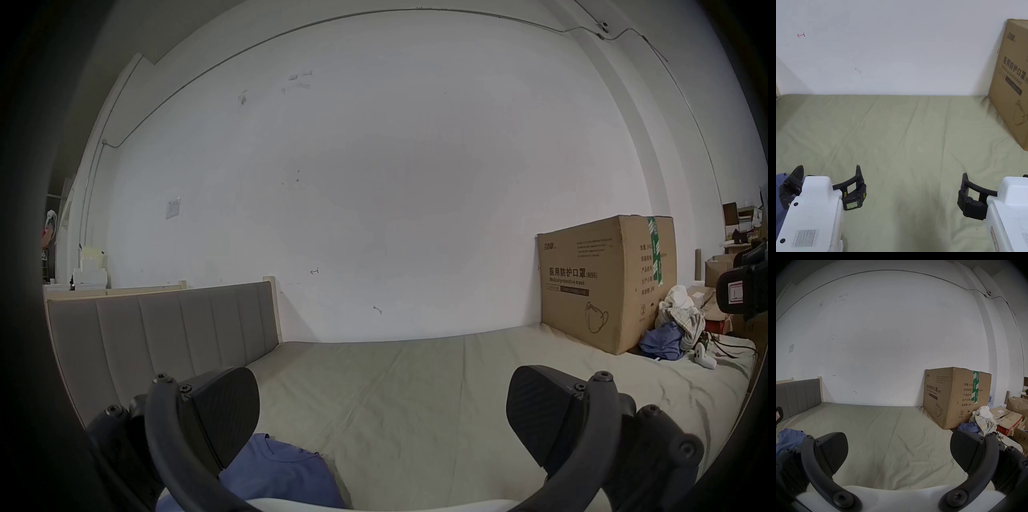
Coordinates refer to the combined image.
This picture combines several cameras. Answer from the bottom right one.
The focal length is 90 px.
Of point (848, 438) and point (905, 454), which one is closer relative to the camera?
point (905, 454)

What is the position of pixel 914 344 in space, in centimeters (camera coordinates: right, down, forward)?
(16.1, -54.9, 115.5)

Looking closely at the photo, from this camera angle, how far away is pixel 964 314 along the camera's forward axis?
3.742 ft

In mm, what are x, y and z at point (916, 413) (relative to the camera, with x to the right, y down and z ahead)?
(161, 304, 996)

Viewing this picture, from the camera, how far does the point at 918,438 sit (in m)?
0.563

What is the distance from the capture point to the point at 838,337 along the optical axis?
1.028 m

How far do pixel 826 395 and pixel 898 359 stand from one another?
3.928 ft

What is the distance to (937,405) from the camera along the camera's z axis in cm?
83.0

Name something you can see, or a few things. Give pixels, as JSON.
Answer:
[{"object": "shirt", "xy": [788, 437]}]

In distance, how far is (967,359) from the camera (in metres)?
1.256

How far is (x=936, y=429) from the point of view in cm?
66.5

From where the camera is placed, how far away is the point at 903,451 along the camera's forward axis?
44.1 cm

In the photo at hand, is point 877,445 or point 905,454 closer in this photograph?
point 905,454

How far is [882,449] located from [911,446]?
17.4 cm

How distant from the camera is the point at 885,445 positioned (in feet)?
1.565

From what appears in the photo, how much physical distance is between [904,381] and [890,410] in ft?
1.355

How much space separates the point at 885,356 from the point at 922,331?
639mm

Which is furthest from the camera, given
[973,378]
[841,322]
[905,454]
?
[841,322]
